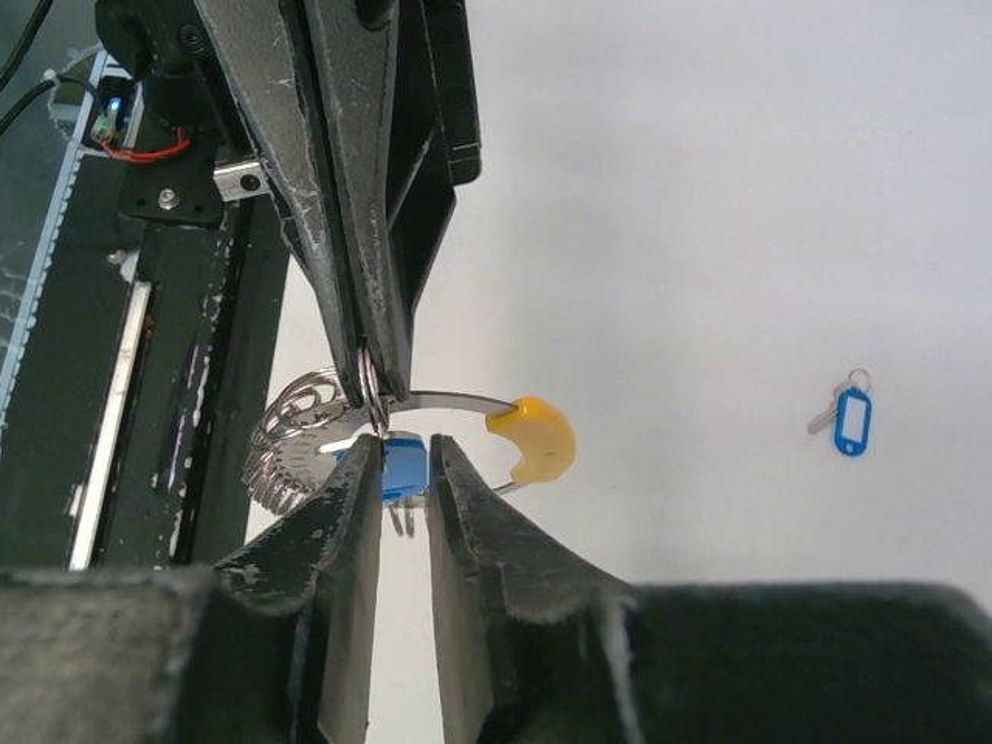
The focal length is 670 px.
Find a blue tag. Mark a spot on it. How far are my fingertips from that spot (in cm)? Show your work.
Where the fingertips would meet: pixel (403, 449), depth ≈ 14.9 cm
Blue tag: pixel (856, 403), depth ≈ 45.8 cm
Forward = object depth - fingertip depth = 45.8 - 14.9 = 30.9 cm
Right of the fingertips ≈ 31.0 cm
Down from the fingertips ≈ 0.5 cm
Distance = sqrt(forward^2 + right^2 + down^2) = sqrt(30.9^2 + 31.0^2 + 0.5^2) = 43.8 cm
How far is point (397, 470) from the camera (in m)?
0.150
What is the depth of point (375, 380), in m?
0.141
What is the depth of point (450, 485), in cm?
11.0
